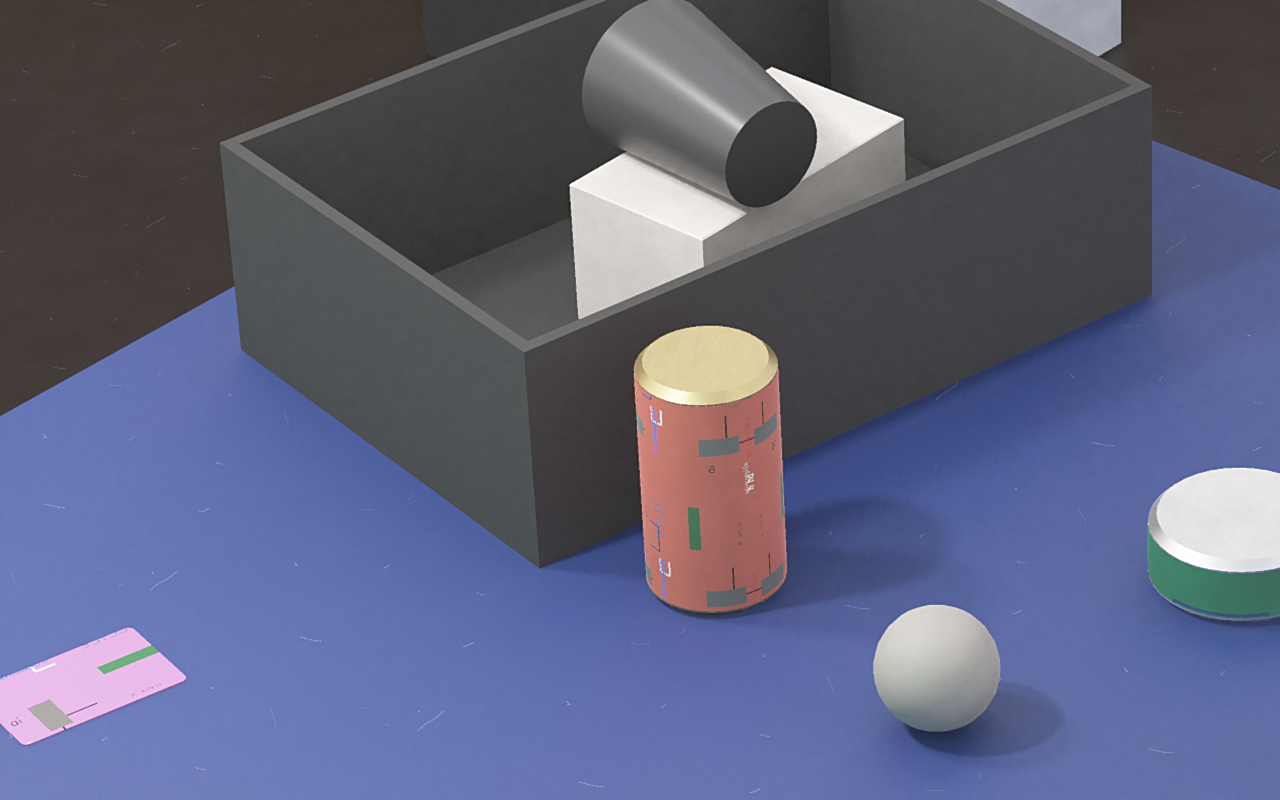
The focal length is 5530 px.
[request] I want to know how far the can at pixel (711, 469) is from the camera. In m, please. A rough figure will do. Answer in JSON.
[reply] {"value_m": 2.5}
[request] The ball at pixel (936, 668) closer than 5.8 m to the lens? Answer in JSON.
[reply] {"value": true}
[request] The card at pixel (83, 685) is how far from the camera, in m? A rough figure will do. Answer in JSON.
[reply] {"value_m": 2.5}
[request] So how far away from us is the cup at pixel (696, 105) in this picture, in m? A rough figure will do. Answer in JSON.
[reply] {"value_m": 2.7}
